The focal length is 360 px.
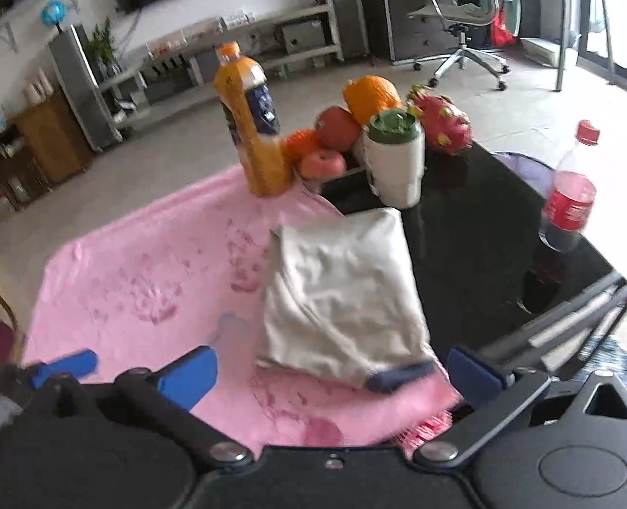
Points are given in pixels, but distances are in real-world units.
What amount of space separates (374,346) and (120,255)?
53.4cm

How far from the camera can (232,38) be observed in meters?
2.016

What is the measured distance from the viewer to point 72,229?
1.585 metres

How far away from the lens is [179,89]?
7.004ft

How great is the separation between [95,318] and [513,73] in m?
2.450

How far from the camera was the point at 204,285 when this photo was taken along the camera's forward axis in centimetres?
53.8

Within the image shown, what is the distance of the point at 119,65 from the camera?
1.934 metres

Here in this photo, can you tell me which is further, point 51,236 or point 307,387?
point 51,236

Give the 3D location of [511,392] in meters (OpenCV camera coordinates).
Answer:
(0.047, 0.033, 0.072)

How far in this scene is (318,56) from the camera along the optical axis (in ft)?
7.306

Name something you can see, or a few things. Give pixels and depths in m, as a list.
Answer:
- folded beige garment [342, 297]: 0.459 m
- pink blanket [135, 297]: 0.551 m
- cola bottle [569, 201]: 0.361 m

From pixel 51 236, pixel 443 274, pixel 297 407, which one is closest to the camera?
pixel 297 407

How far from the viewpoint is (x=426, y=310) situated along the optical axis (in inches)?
16.73

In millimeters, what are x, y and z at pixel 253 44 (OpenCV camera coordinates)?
(-426, -1427, 2125)

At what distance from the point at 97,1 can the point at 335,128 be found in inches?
92.96

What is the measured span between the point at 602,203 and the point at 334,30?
73.58 inches

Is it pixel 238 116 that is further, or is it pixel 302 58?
pixel 302 58

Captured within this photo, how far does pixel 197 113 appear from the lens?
7.219 ft
